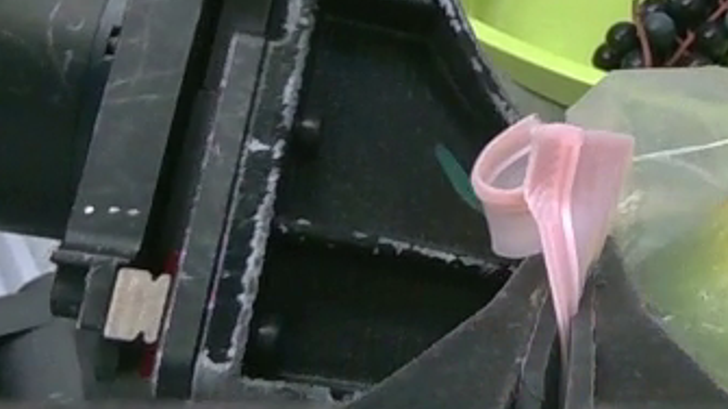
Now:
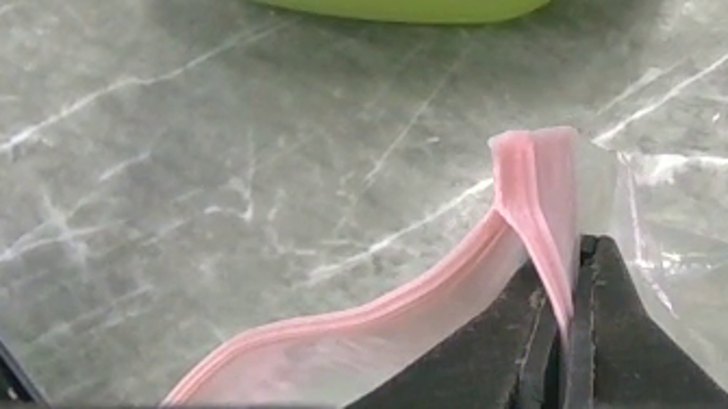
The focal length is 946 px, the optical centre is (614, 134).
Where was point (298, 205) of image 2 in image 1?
hidden
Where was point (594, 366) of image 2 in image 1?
on the gripper
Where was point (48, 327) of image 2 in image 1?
hidden
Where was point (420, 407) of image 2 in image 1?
on the gripper
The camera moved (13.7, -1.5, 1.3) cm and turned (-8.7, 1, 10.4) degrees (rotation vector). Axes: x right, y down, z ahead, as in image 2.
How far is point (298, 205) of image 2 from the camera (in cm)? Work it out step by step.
Match in image 1: hidden, so can't triangulate
Depth: about 43.4 cm
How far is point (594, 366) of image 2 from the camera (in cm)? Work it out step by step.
Match in image 1: it moves with the camera, so can't triangulate
Depth: about 9.1 cm
